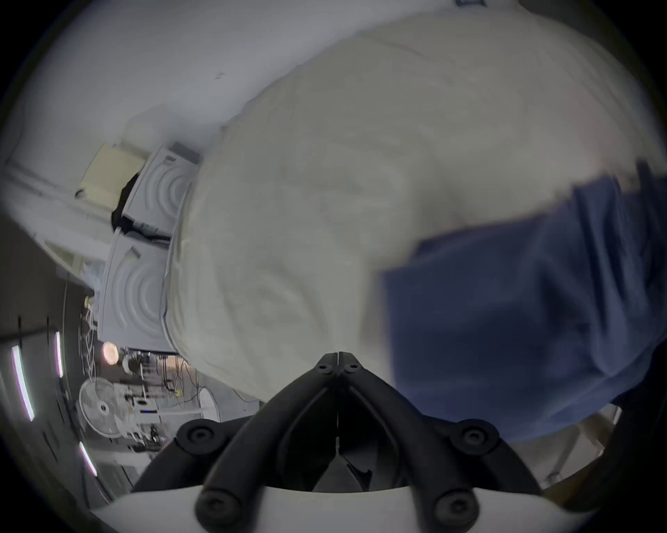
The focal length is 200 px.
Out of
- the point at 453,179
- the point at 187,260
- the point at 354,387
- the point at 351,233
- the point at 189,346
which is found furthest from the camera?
the point at 187,260

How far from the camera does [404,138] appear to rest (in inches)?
6.26

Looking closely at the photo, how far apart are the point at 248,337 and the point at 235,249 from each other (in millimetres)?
140

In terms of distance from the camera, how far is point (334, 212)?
0.19 m

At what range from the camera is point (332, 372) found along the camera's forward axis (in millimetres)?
80

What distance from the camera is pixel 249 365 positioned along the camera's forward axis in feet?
0.73

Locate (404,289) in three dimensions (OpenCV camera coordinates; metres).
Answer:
(0.050, 0.016, 0.134)

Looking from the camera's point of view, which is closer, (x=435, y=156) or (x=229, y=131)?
(x=435, y=156)

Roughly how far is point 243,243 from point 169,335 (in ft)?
1.88

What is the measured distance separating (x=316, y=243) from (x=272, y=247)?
0.230ft

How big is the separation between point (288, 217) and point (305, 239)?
0.153ft

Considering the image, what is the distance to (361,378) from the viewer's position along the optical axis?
7.5cm

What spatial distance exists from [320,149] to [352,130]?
47 millimetres

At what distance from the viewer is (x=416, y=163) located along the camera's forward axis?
147mm

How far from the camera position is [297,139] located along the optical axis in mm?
269

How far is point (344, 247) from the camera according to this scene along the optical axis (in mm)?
171

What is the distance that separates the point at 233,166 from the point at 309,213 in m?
0.39

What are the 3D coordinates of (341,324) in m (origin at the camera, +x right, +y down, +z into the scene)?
(0.006, 0.047, 0.157)

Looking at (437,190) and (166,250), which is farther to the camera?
(166,250)

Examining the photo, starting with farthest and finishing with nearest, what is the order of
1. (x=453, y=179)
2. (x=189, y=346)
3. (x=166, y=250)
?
(x=166, y=250) > (x=189, y=346) > (x=453, y=179)

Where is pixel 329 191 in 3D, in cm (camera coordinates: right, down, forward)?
(-0.4, -8.0, 19.7)

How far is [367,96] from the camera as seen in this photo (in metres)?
0.21

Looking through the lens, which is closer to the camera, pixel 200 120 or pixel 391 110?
pixel 391 110
